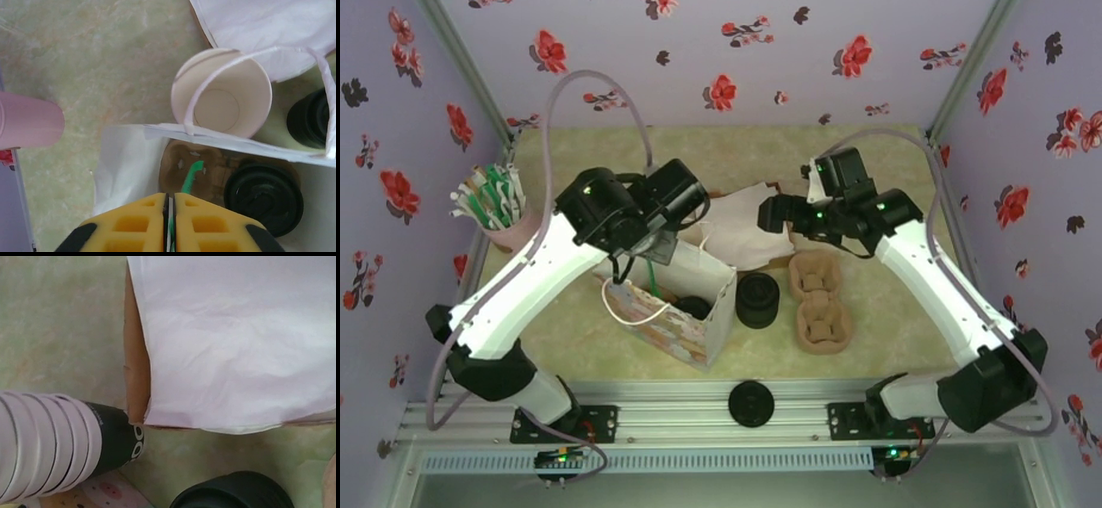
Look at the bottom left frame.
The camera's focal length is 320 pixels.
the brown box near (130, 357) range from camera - 33.2 cm
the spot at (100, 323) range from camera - 42.7 cm
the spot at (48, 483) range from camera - 24.7 cm
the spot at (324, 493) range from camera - 20.6 cm
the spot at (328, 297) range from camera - 25.9 cm
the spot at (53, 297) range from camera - 47.9 cm
